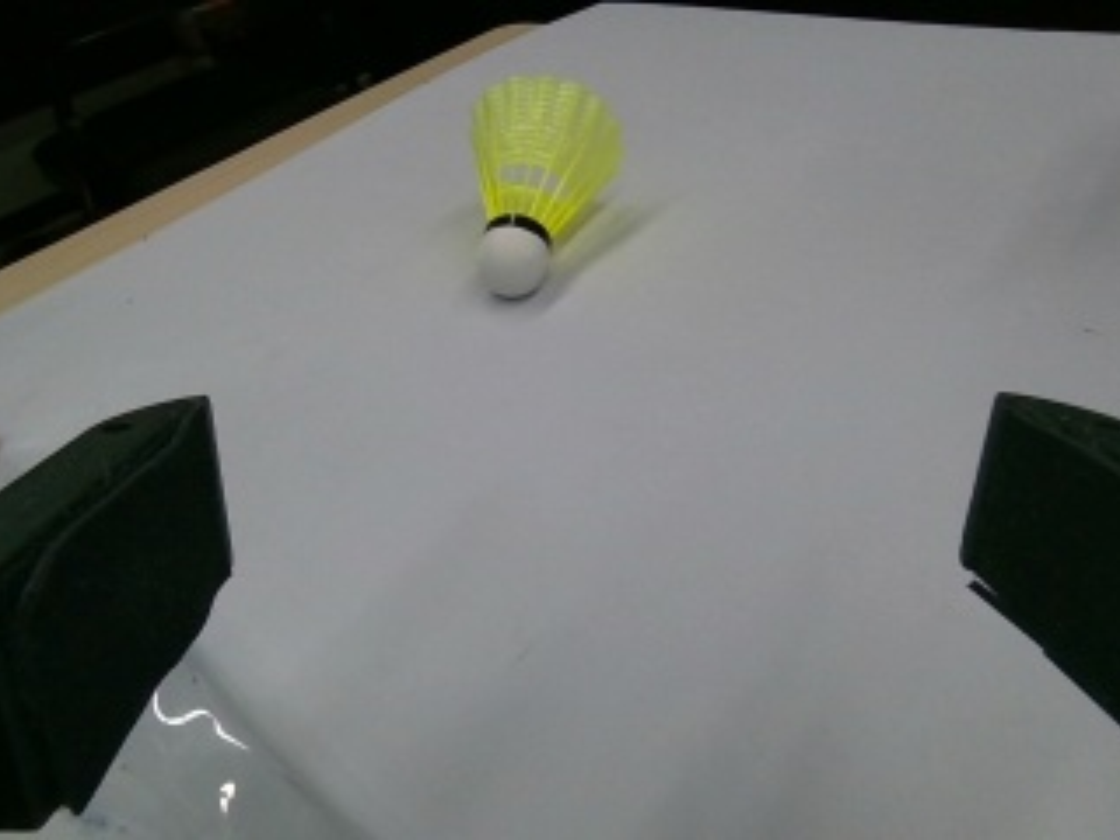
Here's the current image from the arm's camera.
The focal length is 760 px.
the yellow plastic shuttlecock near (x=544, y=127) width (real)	50 mm
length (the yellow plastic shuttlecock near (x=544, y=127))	76 mm
